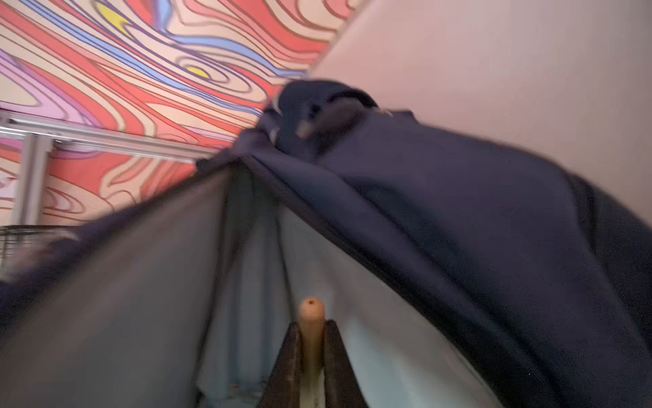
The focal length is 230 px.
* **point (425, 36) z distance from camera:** 0.179 m
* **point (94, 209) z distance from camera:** 0.481 m
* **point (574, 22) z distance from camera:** 0.113 m
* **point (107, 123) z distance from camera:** 0.481 m
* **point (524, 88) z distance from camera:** 0.127 m
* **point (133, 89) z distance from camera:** 0.396 m
